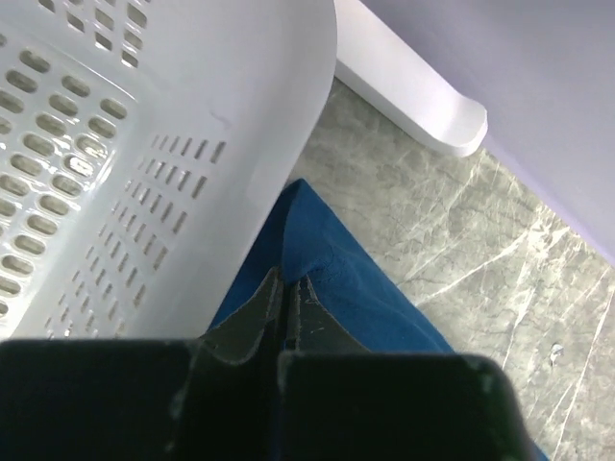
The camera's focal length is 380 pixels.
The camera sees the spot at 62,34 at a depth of 0.146 m.
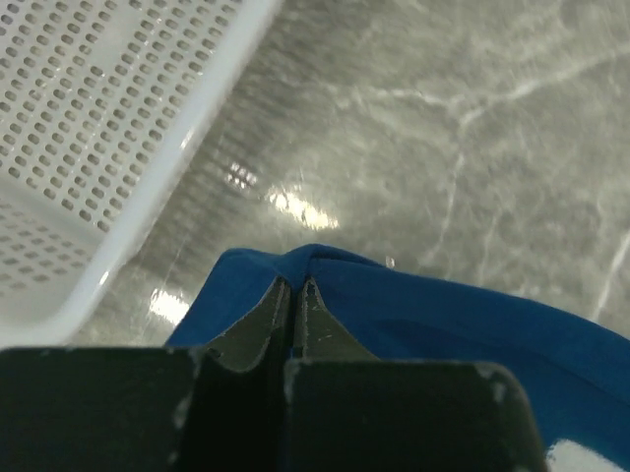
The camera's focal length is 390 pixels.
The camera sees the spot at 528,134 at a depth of 0.273 m.
